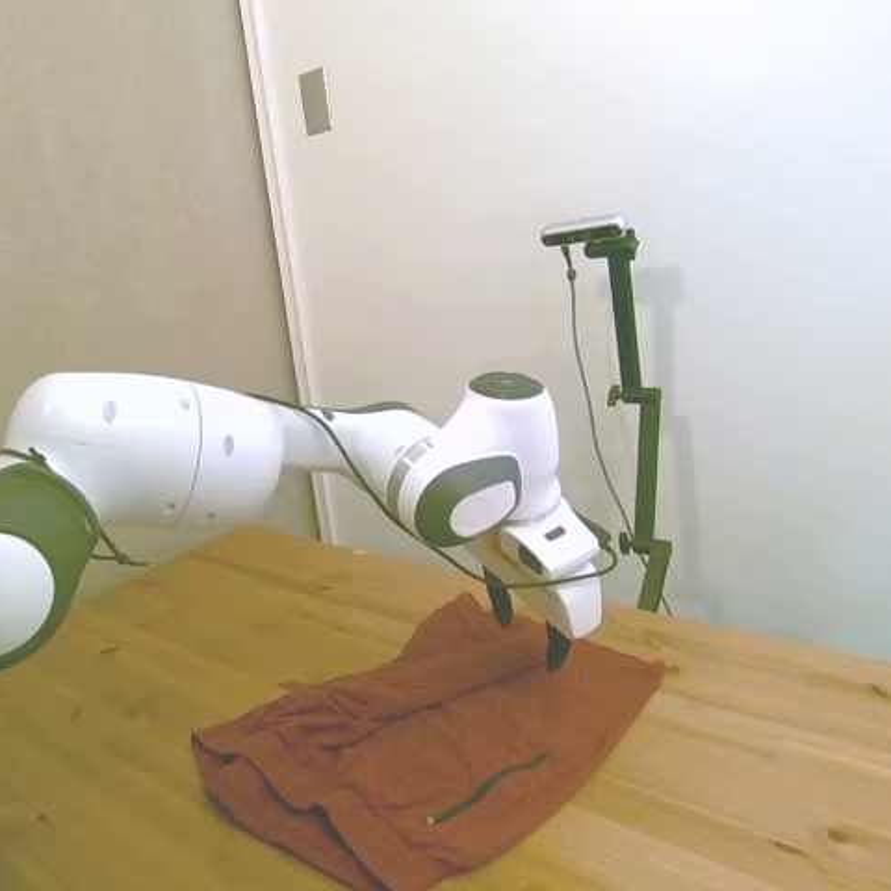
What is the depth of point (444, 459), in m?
0.633
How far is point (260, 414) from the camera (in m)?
0.521
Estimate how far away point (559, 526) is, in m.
0.703
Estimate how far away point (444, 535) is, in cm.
63.6
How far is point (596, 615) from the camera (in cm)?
70.6
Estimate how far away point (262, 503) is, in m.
0.522
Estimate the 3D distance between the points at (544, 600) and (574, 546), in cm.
7.9
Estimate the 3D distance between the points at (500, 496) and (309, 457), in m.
0.176
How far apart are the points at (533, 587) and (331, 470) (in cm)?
24.3
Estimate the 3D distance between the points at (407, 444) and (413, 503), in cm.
6.1
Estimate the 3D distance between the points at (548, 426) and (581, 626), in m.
0.201
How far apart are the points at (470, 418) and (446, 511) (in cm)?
8.8
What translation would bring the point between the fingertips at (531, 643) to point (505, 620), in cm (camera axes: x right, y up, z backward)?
-2.5, 1.9, -2.7
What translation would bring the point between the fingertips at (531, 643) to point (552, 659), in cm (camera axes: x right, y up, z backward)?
0.9, -0.3, 5.5
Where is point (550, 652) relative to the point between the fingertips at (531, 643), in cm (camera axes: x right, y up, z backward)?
0.6, 0.6, 5.8
